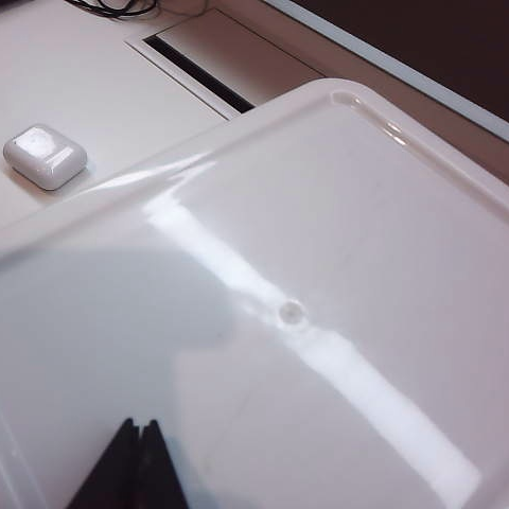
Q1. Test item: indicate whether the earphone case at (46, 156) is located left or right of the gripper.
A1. Left, no doubt.

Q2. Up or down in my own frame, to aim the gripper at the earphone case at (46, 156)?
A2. Move the gripper down.

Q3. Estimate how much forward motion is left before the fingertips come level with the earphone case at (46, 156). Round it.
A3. It's 0.27 metres.

